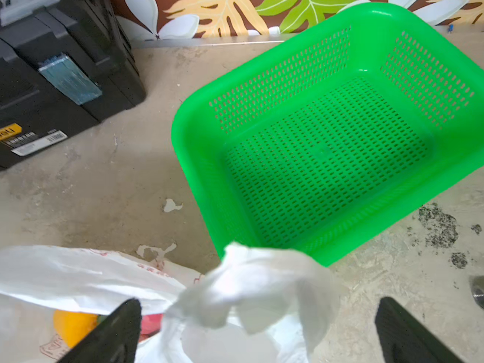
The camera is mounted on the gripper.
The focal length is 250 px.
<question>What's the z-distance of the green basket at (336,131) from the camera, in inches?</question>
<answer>15.8 inches</answer>
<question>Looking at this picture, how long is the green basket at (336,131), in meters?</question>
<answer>0.373 meters</answer>
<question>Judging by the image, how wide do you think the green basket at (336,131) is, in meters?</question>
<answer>0.266 meters</answer>
